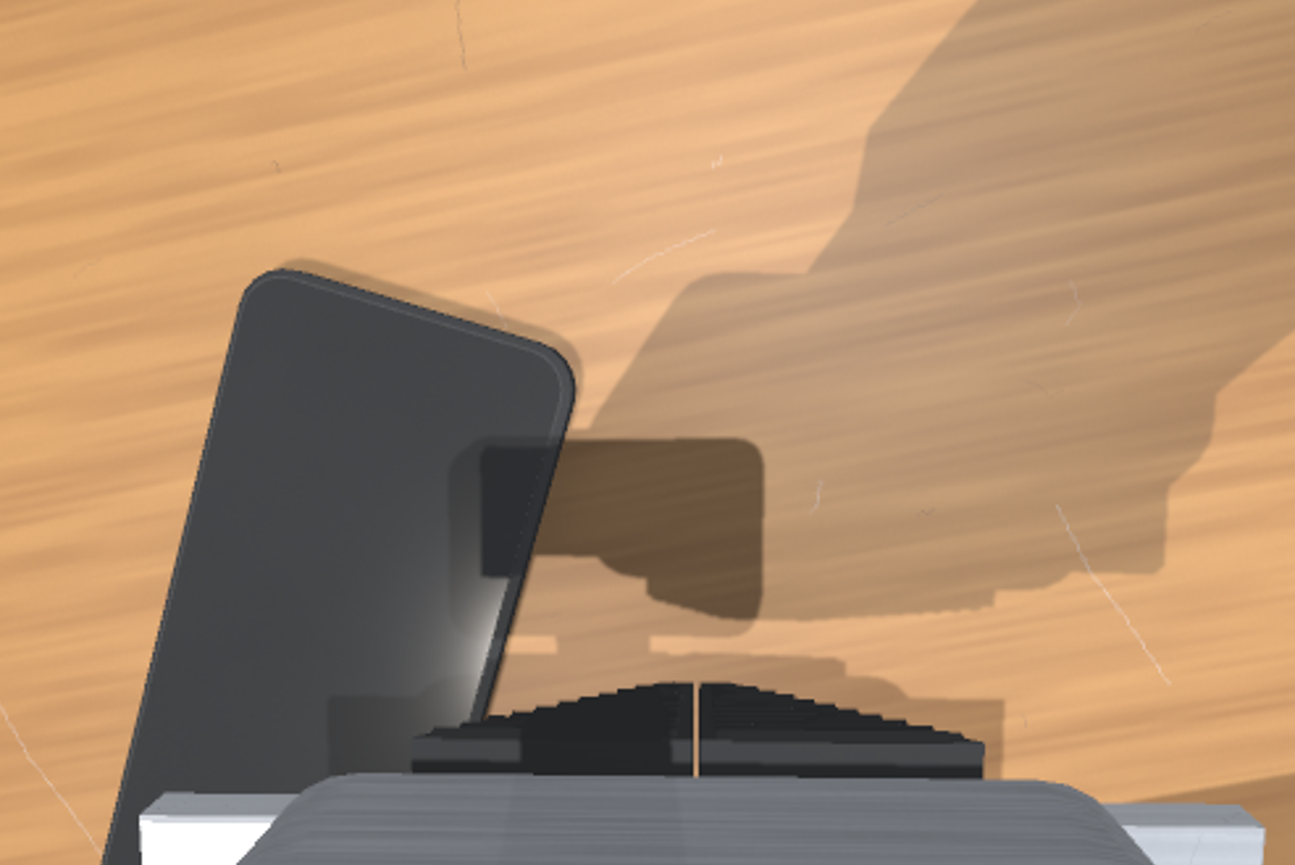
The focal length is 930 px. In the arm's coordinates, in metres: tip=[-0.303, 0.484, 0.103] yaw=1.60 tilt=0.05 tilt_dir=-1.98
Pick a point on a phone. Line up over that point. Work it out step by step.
Phone: pixel (340, 550)
Going straight down, the gripper lands at: (705, 648)
Offset right in the image ≈ -0.073 m
Offset up in the image ≈ 0.021 m
Image right, in the arm's axes = (cos(yaw), sin(yaw)) = (cos(1.60), sin(1.60)) = (-0.029, 1.000)
Image up, in the arm's axes = (-sin(yaw), cos(yaw)) = (-1.000, -0.029)
Move = offset right * image right + offset up * image up = -0.073 * (-0.029, 1.000) + 0.021 * (-1.000, -0.029) = (-0.019, -0.074) m
New position = tip + move = (-0.303, 0.484) + (-0.019, -0.074) = (-0.322, 0.410) m
Distance to move = sqrt((-0.019)^2 + (-0.074)^2) = 0.076 m
Lined up to begin with (within 0.02 m)? 0.076 >= 0.02, so no
